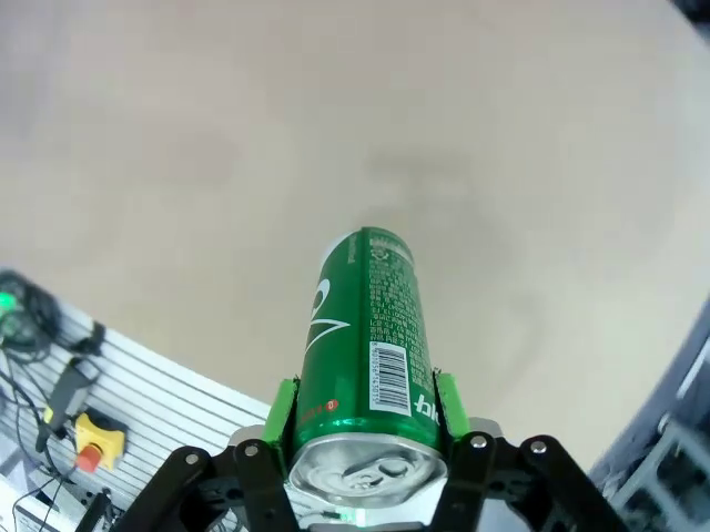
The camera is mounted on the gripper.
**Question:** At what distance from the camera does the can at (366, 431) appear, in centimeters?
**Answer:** 10.1 centimeters

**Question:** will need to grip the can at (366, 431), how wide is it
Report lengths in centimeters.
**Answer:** 4.2 centimeters

